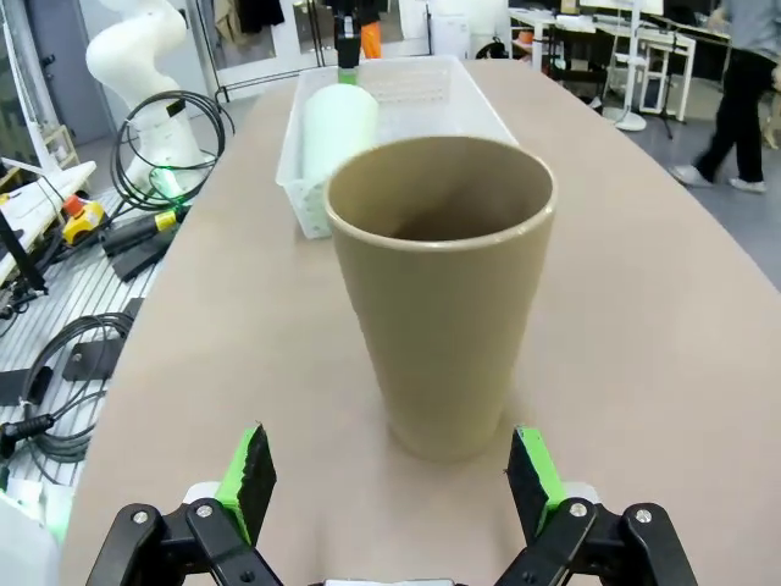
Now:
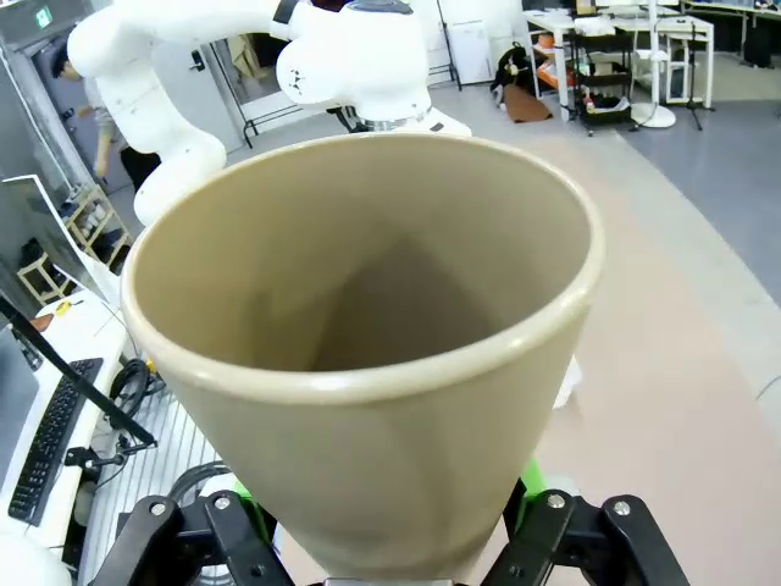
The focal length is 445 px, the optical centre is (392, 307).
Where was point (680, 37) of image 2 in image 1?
[660, 47]
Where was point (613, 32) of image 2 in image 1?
[593, 31]
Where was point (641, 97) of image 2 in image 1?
[613, 102]
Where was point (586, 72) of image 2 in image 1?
[561, 66]
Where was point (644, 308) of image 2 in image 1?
[598, 160]
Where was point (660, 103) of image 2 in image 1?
[633, 109]
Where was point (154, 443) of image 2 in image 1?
[44, 291]
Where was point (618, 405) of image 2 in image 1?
[569, 222]
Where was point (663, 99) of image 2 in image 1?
[636, 107]
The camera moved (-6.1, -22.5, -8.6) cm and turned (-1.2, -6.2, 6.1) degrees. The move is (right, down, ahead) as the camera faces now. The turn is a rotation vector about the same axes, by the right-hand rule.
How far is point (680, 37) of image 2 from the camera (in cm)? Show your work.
Match in image 1: (660, 47)
Lens distortion: too large to triangulate
Depth ~ 219.9 cm
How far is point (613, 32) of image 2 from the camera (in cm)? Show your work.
Match in image 1: (593, 31)
Lens distortion: too large to triangulate
Depth ~ 212.2 cm
